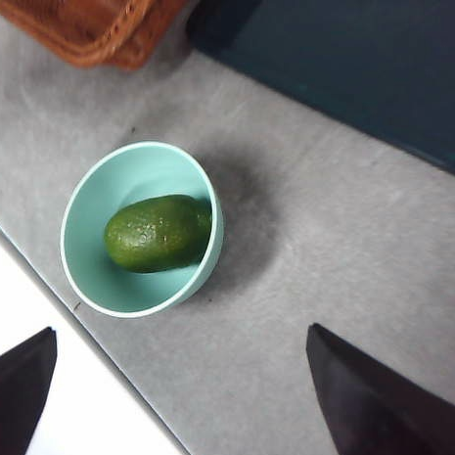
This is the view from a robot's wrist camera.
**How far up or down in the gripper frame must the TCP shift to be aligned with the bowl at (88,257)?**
down: 59 mm

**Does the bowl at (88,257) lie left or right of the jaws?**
left

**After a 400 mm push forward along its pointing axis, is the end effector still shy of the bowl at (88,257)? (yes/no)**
no

